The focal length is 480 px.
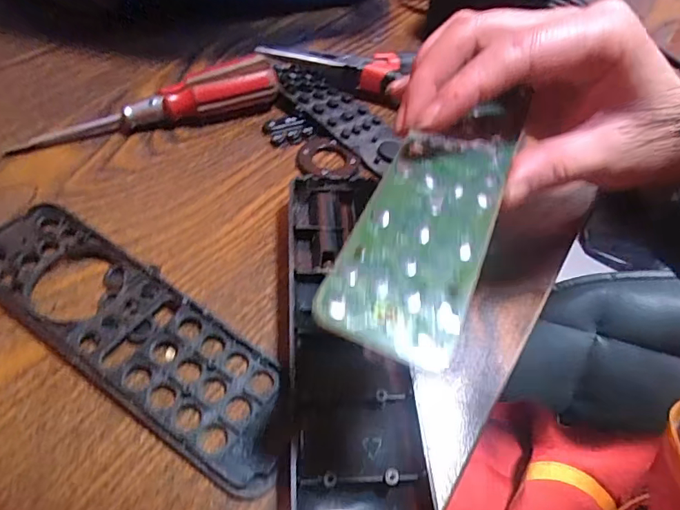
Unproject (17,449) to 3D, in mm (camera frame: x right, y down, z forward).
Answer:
(-105, 63, 156)

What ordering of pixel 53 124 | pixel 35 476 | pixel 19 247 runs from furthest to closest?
1. pixel 53 124
2. pixel 19 247
3. pixel 35 476

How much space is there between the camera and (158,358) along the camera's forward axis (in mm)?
183

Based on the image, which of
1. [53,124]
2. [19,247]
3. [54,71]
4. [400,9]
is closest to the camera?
[19,247]

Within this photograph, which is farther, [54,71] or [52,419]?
[54,71]

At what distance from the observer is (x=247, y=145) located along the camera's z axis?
0.857 ft

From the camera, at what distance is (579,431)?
1.510 ft

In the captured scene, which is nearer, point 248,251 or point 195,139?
point 248,251

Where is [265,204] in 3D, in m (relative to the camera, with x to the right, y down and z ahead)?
(-0.037, -0.025, 0.236)

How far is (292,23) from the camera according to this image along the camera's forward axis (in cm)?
34.5

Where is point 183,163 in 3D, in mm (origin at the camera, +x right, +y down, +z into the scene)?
(-81, -47, 249)

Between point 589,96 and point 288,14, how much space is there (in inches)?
9.51

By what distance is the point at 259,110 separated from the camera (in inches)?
10.89

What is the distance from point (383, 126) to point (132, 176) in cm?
14.0

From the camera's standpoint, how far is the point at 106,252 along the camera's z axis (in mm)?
202

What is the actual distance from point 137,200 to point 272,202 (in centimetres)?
6.4

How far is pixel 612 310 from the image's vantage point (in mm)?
453

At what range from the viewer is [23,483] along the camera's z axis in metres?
0.150

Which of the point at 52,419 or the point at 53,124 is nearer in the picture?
the point at 52,419

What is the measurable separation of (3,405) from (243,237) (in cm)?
10.9

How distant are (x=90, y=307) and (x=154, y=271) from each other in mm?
27

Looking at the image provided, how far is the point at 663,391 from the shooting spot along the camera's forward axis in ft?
1.442

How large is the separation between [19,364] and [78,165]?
106 millimetres
